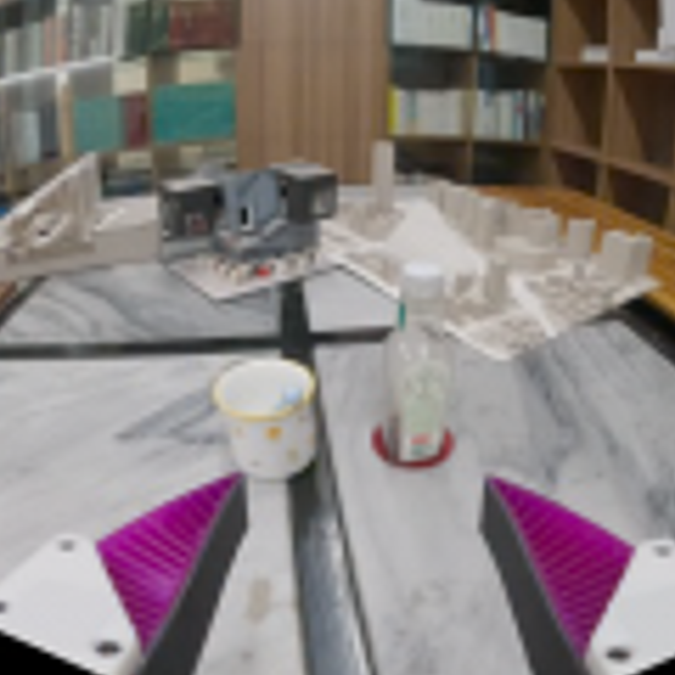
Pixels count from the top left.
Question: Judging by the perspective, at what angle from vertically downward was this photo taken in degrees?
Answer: 61

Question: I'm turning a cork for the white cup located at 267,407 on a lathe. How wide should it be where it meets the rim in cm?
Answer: 8.6

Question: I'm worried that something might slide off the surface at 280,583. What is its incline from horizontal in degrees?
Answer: 0

